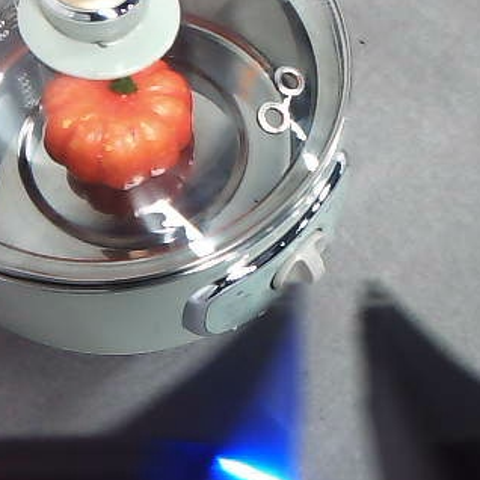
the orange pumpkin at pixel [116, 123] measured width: 5.3 centimetres
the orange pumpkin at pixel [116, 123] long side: 7.9 centimetres
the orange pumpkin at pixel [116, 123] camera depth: 36.4 centimetres
